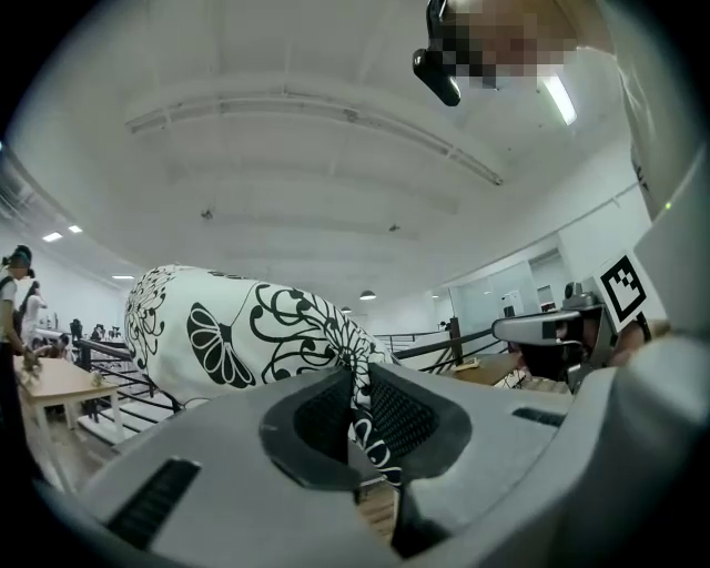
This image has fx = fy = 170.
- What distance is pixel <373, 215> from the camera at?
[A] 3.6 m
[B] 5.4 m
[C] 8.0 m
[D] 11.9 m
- A
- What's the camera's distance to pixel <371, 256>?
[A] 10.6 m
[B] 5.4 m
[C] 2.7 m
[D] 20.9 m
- B
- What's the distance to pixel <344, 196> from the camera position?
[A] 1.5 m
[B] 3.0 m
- B
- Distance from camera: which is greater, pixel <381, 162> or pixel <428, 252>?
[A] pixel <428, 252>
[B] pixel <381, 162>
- A
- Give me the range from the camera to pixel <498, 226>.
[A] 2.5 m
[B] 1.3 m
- A
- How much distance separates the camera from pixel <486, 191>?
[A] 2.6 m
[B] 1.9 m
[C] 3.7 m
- A
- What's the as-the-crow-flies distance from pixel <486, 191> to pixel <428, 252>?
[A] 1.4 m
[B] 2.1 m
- B
